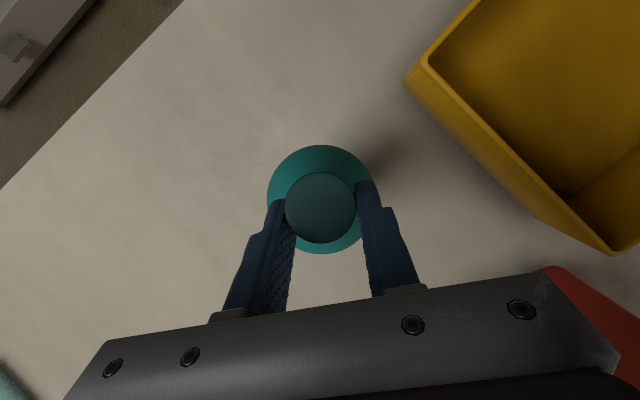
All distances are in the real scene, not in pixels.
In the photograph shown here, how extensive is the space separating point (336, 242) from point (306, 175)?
6.8cm

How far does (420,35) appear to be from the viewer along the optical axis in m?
0.346

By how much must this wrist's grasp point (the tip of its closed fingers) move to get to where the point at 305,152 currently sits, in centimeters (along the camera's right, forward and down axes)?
(-1.2, 3.6, -3.5)

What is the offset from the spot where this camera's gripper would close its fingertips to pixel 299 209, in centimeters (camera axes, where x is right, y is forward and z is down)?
(-1.2, -2.3, 0.2)

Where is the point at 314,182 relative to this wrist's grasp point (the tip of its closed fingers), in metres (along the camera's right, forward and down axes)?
(-0.005, -0.024, -0.011)

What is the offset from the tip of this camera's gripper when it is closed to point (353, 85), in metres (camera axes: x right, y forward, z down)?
(0.041, 0.215, -0.152)

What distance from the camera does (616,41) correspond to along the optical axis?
31.5cm

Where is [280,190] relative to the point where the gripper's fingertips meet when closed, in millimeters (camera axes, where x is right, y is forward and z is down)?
(-28, 27, -9)

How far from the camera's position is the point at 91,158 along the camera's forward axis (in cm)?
44.9

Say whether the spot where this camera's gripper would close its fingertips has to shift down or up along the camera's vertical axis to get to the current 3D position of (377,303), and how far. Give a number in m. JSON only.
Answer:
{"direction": "down", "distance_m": 0.021}

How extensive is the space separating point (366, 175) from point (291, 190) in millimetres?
77

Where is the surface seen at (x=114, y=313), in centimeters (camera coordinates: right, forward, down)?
(-37.4, 51.7, 20.7)

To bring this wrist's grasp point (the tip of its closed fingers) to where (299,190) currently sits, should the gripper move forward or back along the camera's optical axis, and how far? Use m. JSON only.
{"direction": "back", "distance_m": 0.024}

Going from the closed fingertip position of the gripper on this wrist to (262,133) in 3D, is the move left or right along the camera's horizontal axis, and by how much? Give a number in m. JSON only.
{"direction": "left", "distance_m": 0.084}

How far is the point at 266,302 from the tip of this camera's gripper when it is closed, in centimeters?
7.0

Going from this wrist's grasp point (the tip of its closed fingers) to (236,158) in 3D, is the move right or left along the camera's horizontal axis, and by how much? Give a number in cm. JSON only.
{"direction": "left", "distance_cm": 12.5}

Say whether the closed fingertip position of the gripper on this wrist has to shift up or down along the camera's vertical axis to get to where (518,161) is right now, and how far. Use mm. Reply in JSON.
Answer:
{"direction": "up", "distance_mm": 37}

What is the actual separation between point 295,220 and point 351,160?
0.249ft

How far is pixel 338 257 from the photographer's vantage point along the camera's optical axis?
42.9 cm

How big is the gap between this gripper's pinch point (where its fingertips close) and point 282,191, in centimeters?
3.6
